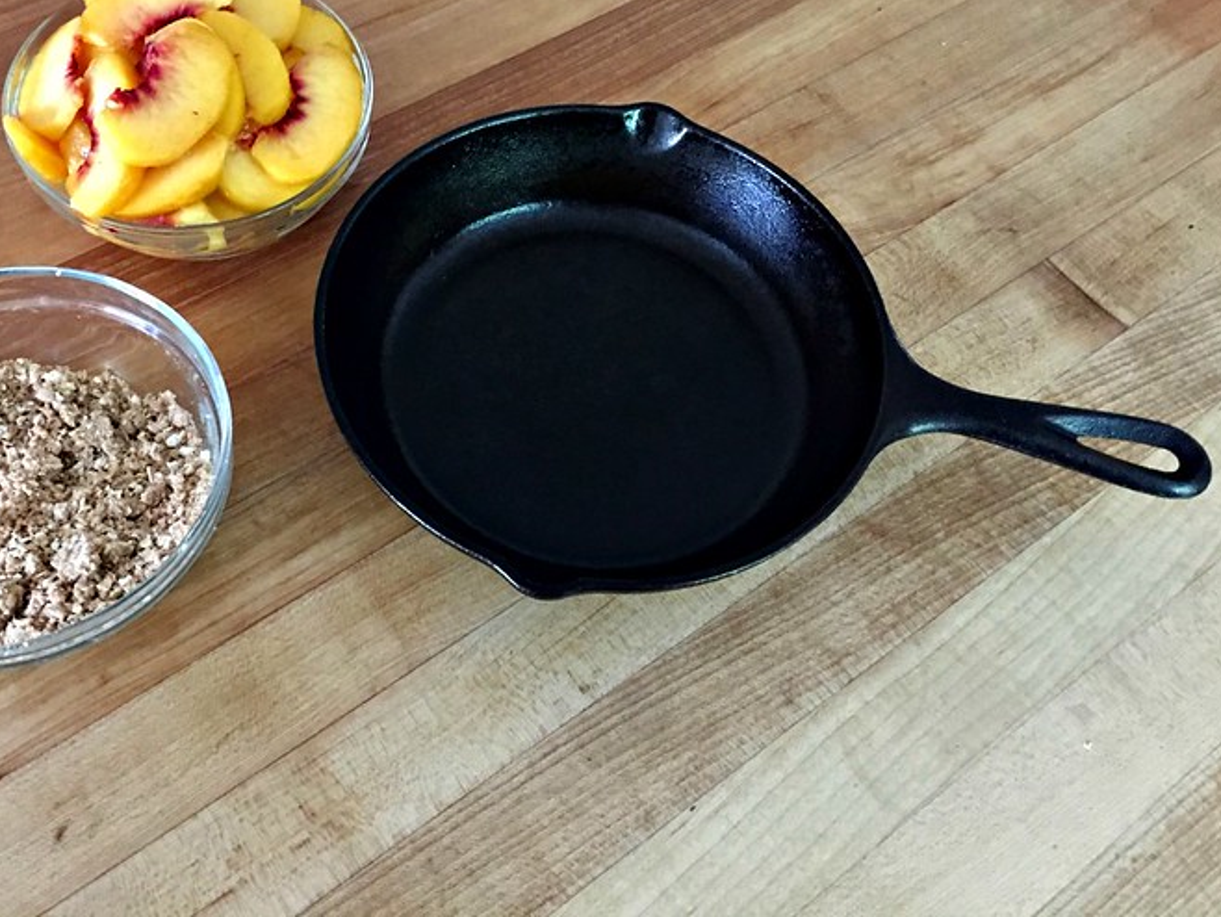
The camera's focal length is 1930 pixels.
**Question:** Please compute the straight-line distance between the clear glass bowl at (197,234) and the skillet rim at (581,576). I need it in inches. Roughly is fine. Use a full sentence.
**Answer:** The distance separating the clear glass bowl at (197,234) and the skillet rim at (581,576) is roughly 9 inches.

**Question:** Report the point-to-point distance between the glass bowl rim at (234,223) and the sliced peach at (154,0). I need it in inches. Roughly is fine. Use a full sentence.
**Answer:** Measured point to point, the glass bowl rim at (234,223) and the sliced peach at (154,0) are 4 inches apart.

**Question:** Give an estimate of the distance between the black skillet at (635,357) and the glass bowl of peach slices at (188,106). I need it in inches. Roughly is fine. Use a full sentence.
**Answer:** A string stretched from the black skillet at (635,357) to the glass bowl of peach slices at (188,106) would measure 9 inches.

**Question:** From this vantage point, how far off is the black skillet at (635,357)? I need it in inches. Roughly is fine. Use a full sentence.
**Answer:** Looking through the camera, the black skillet at (635,357) is about 33 inches away.

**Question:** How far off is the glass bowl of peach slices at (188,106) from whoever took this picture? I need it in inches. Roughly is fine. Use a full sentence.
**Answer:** The glass bowl of peach slices at (188,106) is at a depth of 31 inches.

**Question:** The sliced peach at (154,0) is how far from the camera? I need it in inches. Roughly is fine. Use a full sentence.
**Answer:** The distance between the lens and the sliced peach at (154,0) is 32 inches.

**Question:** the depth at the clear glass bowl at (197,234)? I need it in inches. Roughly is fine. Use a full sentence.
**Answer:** The clear glass bowl at (197,234) lies at roughly 32 inches from the camera.

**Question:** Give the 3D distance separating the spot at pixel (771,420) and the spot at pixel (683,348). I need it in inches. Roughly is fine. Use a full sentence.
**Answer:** The spot at pixel (771,420) and the spot at pixel (683,348) sit about 2 inches from each other.

